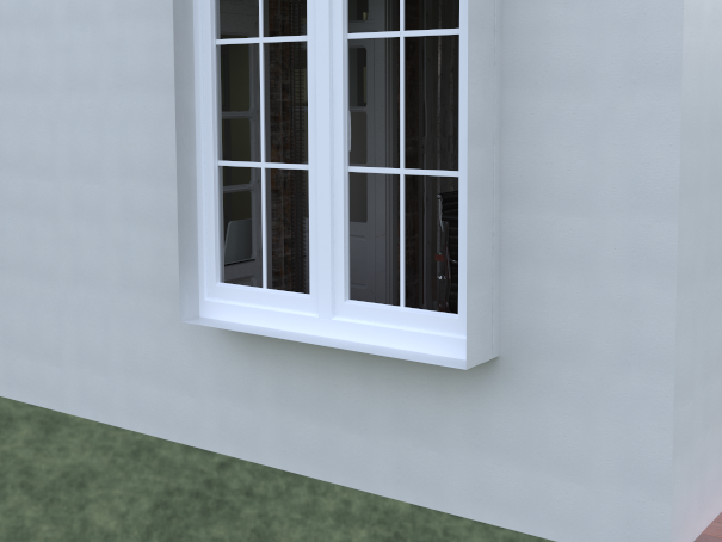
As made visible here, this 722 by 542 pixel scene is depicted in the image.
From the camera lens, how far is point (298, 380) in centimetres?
483

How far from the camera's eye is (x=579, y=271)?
156 inches

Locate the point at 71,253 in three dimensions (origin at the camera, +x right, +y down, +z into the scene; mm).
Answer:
(-1549, -93, 5646)

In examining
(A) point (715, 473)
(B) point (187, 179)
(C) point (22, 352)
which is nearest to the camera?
(A) point (715, 473)

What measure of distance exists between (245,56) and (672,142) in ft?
10.3

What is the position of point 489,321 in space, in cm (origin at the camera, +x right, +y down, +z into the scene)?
(50, 20, 412)

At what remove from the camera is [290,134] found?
6505 millimetres

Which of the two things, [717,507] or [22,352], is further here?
[22,352]

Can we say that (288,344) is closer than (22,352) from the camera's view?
Yes

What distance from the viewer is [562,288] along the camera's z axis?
158 inches

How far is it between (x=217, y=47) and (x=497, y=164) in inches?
61.6

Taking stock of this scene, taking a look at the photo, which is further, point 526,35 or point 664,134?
point 526,35

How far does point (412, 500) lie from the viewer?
14.9 ft

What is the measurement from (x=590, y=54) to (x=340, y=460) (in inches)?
82.5

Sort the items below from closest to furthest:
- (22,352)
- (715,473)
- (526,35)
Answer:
1. (526,35)
2. (715,473)
3. (22,352)

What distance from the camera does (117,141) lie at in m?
5.32

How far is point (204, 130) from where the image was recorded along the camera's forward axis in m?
4.80

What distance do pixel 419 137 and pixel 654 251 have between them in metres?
4.00

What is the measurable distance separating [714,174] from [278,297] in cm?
190

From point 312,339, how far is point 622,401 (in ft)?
4.29

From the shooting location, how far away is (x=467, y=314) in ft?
13.0

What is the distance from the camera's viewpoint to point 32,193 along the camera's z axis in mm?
5767

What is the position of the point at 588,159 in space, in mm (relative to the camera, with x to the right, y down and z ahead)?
(838, -410, 3869)
